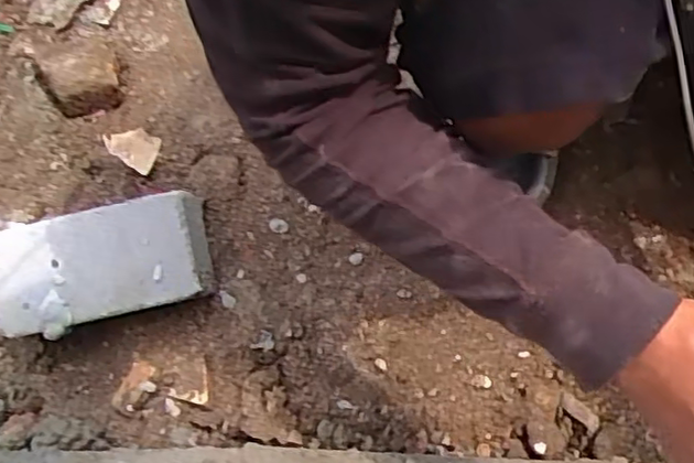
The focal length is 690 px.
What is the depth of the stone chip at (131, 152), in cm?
72.7
